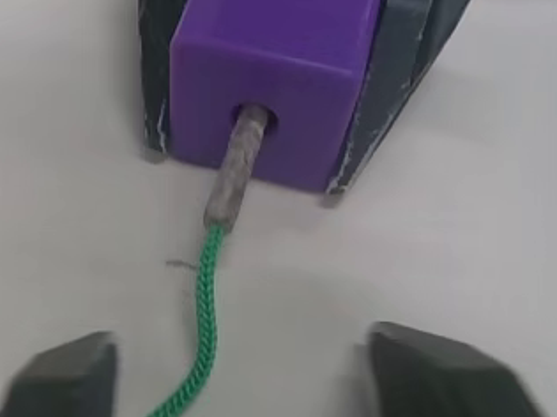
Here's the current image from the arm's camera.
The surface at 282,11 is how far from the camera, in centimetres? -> 11.1
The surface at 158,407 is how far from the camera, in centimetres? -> 9.5
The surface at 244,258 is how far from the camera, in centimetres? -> 11.4
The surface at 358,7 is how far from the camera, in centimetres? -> 11.3
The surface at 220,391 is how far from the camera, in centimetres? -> 9.9
